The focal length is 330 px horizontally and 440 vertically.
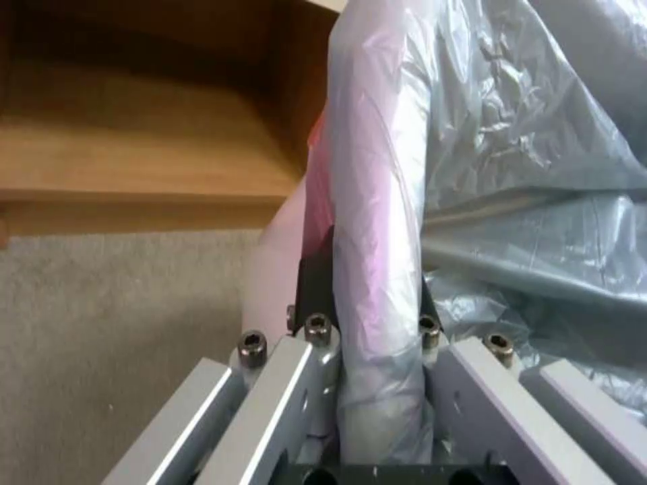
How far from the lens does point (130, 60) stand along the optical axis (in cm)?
51.8

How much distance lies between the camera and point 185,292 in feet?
1.42

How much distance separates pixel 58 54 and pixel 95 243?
22.4 centimetres

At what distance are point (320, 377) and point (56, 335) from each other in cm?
38.5

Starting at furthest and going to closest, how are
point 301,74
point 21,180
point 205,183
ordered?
point 301,74 > point 205,183 > point 21,180

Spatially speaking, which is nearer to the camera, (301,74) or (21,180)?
(21,180)

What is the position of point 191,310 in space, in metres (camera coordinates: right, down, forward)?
(-0.171, 0.065, 0.423)

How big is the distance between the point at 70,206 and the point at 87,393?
0.17 meters

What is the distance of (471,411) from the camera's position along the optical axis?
0.252 feet

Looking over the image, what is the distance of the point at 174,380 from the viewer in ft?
1.22

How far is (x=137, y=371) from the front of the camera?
0.36 meters

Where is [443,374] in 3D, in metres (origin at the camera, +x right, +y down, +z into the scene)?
(0.032, 0.026, 0.087)

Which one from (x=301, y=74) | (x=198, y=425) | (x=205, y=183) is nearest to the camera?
(x=198, y=425)

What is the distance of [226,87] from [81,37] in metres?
0.22

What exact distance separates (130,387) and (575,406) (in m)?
0.40

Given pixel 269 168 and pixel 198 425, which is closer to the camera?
pixel 198 425

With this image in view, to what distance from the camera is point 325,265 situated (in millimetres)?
125

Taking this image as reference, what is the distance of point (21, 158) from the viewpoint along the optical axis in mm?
357

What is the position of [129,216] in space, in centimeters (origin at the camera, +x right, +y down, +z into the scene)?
(-25.2, -2.6, 42.4)

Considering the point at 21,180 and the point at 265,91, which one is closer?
the point at 21,180

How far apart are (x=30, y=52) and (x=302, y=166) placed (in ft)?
1.28

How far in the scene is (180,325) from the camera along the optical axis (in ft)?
1.33

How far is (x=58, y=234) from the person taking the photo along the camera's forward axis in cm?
40.1
